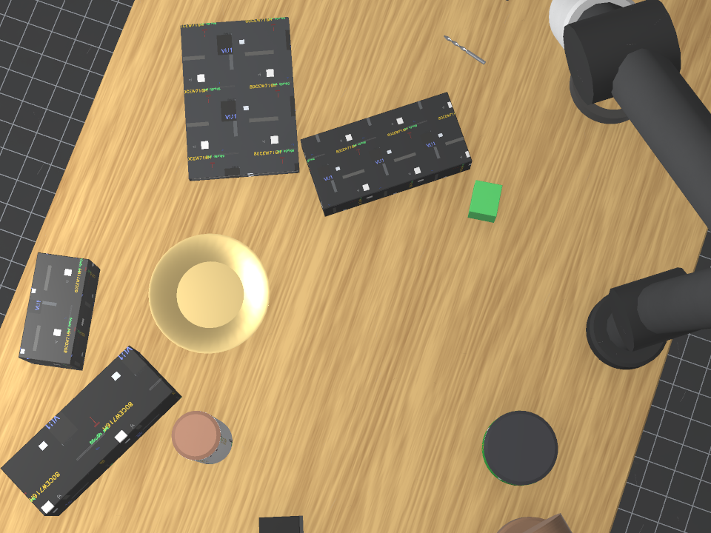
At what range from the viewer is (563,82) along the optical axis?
1.660 metres

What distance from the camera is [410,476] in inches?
62.12

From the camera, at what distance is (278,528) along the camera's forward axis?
1.492 m

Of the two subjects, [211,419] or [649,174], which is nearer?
[211,419]

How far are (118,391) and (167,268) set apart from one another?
6.66 inches

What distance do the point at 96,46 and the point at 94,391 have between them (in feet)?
3.278

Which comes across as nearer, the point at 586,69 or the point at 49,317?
the point at 586,69

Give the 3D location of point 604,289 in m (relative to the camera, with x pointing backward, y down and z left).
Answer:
(-1.614, 0.027, -0.297)

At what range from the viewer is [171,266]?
5.295ft

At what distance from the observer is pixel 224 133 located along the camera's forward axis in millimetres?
1642

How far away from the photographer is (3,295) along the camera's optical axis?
90.00 inches

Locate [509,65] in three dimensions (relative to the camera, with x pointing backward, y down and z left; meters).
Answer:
(-1.665, -0.247, -0.189)

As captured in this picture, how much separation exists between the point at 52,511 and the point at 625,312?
26.33 inches

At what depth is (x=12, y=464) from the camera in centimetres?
151.4

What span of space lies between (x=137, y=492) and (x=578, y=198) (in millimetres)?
630

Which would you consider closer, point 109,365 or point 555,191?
point 109,365

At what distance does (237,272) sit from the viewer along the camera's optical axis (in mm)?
1618
